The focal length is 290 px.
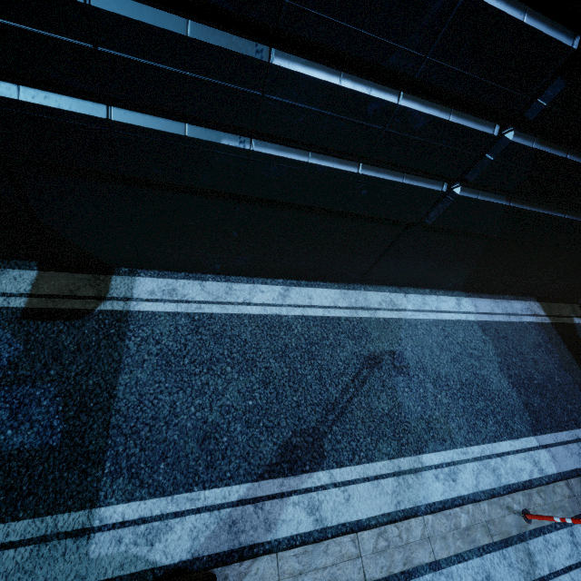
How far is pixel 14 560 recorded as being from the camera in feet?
10.6

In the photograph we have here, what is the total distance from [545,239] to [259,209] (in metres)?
5.97

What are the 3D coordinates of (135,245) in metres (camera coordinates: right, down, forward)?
(-2.64, -0.77, 4.96)

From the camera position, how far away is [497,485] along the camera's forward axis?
5.52 meters

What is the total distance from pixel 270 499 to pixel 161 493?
5.04 ft

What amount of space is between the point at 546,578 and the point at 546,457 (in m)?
2.17

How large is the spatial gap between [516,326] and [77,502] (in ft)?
33.5

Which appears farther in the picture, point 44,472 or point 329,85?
point 44,472

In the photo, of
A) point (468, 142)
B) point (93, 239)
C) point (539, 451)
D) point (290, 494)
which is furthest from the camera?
point (539, 451)

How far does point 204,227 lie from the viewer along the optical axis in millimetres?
4809

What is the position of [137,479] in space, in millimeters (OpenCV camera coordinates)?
(-2064, 2554, 3920)

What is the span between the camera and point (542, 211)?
17.3ft

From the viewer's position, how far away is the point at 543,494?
18.5ft

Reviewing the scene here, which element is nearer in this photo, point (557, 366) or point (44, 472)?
point (44, 472)

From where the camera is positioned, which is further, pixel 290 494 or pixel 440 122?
pixel 290 494

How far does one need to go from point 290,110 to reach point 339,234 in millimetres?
2565

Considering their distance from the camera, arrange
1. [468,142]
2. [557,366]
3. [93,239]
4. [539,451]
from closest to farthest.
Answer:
[468,142], [93,239], [539,451], [557,366]

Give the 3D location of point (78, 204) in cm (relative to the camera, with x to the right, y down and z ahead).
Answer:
(-301, -122, 412)

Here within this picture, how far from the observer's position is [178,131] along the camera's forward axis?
3.25 m

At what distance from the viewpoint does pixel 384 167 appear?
4.14m

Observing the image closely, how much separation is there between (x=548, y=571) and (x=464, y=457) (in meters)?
2.00

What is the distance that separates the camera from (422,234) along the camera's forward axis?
225 inches

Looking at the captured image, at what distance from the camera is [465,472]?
5414 millimetres
